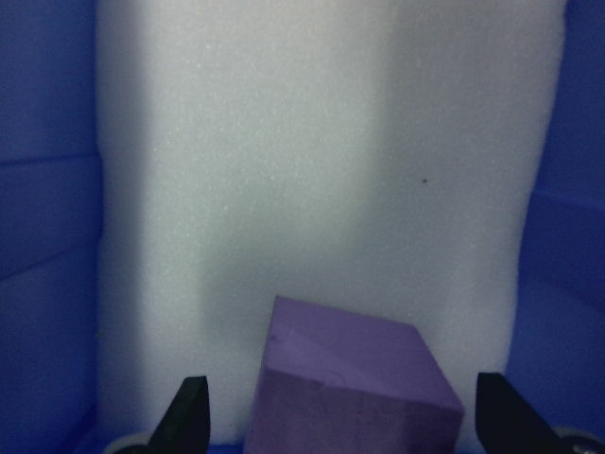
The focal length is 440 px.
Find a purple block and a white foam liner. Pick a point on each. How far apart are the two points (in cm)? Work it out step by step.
Purple block: at (354, 378), depth ≈ 12.9 cm
White foam liner: at (312, 170), depth ≈ 17.0 cm
Gap in the image plane ≈ 6.8 cm
Depth gap = 17.0 − 12.9 = 4.1 cm
Total distance = √(gap in the image plane² + depth gap²) = √(6.8² + 4.1²) = 7.9 cm
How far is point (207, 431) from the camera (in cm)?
13.9
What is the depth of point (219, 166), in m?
0.170
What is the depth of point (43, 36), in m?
0.133
